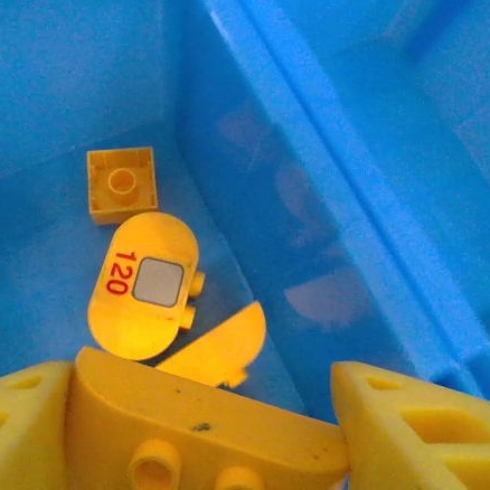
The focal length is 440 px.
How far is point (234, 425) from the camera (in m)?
0.079
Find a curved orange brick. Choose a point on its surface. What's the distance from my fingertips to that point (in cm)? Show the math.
Where the fingertips would meet: at (202, 387), depth ~ 9.3 cm
Curved orange brick: at (168, 424), depth ~ 7.5 cm
Forward = object depth - fingertip depth = 7.5 - 9.3 = -1.8 cm
Right of the fingertips ~ -0.6 cm
Down from the fingertips ~ 0.0 cm
Straight-line distance = sqrt(forward**2 + right**2 + down**2) = sqrt((-1.8)**2 + (-0.6)**2 + 0.0**2) = 1.9 cm
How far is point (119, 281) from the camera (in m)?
0.182
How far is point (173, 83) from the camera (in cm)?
19.9
